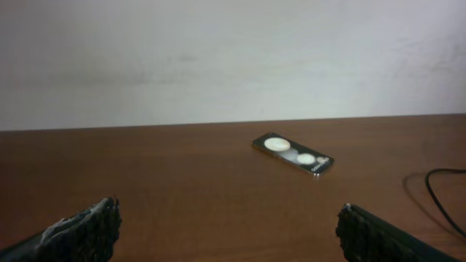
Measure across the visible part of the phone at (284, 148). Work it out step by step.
True span ~ 16.8 cm
Edge pixels: (259, 136), (328, 169)
Span in the image = sqrt((328 - 259)**2 + (169 - 136)**2) = 76 px
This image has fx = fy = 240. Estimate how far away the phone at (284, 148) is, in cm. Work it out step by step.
Depth = focal length * true span / span in the image = 240 * 16.8 / 76 = 53.1 cm
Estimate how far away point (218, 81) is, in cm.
58.5
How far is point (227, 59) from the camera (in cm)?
56.1
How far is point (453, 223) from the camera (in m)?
0.327
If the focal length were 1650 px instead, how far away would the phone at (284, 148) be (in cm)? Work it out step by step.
Depth = focal length * true span / span in the image = 1650 * 16.8 / 76 = 364.7 cm
